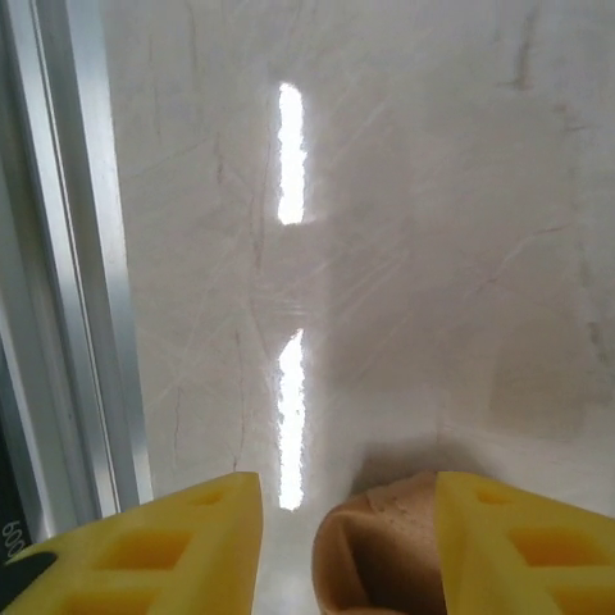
Prompt: How far should the end effector advance along its axis to be level with the tan cloth at [374, 543], in centimeters?
Response: 1 cm.

Prompt: I'm the arm. In my wrist camera, how far is the tan cloth at [374, 543] above or below where I'm pointing, in centimeters?
Response: 2 cm down.

